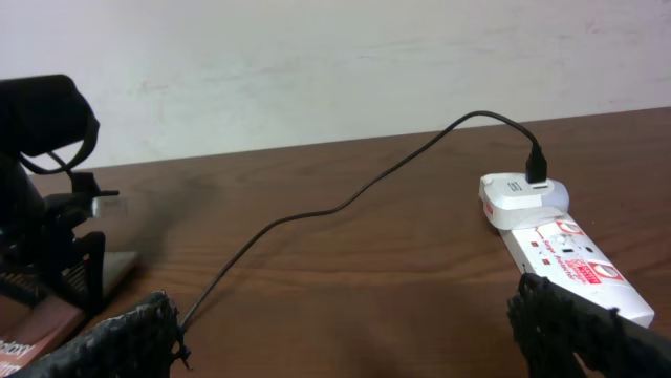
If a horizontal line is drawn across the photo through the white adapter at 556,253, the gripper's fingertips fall below it.
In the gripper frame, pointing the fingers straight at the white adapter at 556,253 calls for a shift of 187 mm right and 97 mm down.
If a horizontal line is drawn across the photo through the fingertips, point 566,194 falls above it.
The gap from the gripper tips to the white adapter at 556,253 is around 267 mm.
